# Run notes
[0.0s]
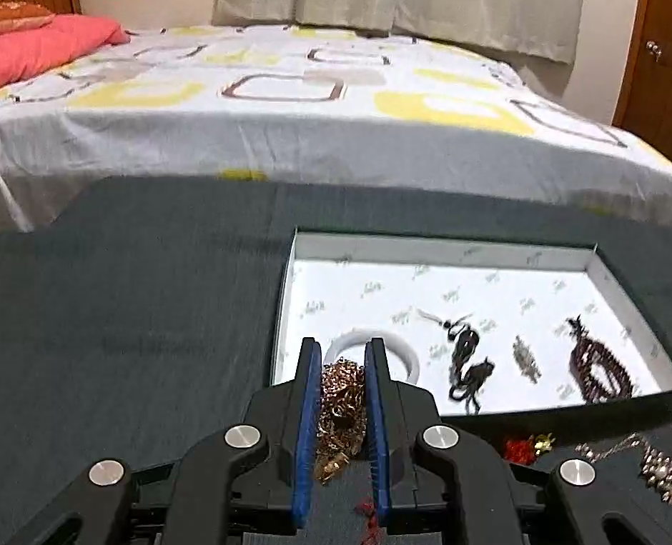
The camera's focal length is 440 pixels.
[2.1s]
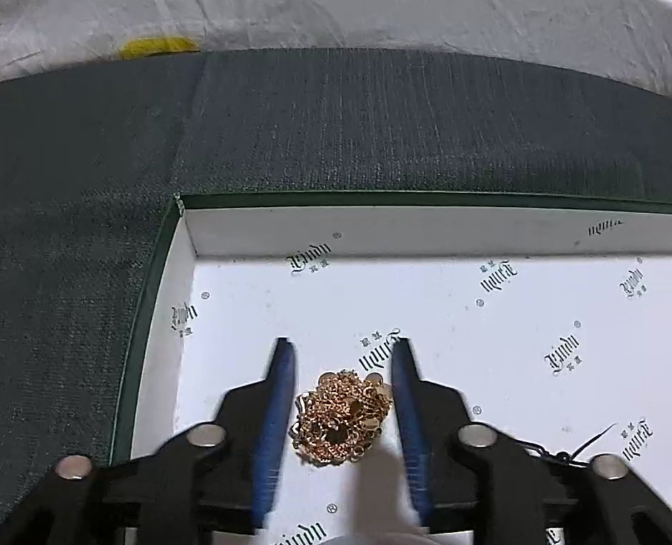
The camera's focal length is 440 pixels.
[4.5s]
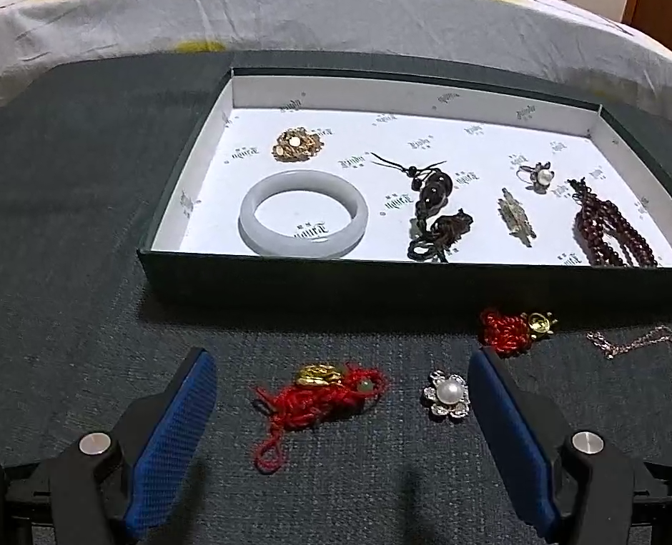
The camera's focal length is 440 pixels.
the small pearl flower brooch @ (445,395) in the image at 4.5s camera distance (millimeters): 165
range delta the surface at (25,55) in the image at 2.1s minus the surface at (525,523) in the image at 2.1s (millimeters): 256
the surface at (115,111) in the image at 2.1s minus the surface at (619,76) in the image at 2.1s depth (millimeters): -65
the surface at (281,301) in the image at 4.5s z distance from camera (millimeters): 188
